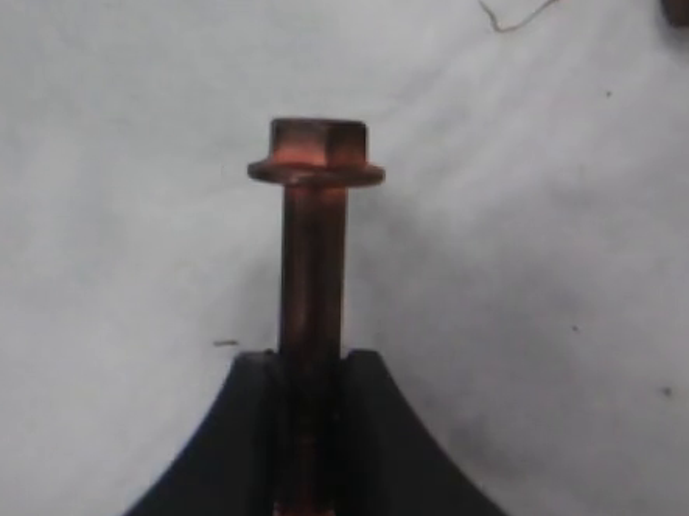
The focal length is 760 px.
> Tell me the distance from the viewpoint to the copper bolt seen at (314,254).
0.11 m
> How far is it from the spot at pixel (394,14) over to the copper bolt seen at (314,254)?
0.05 m
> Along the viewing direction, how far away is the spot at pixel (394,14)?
0.14 m
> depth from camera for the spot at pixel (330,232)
0.11 m
